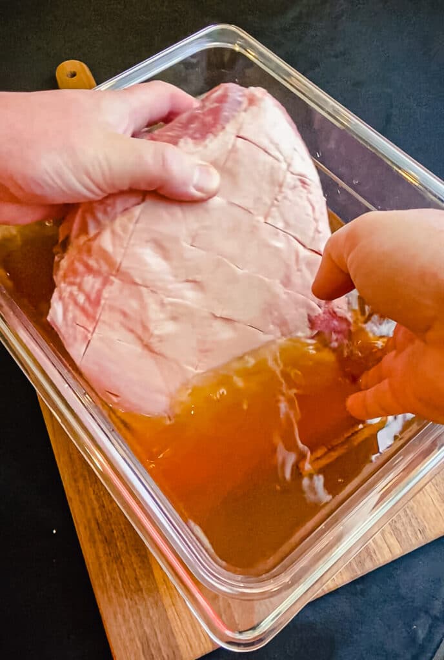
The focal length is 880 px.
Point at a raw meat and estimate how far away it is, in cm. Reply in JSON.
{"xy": [196, 258], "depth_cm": 49.8}
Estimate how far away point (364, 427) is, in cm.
51.5
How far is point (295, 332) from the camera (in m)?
0.53
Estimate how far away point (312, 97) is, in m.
0.57
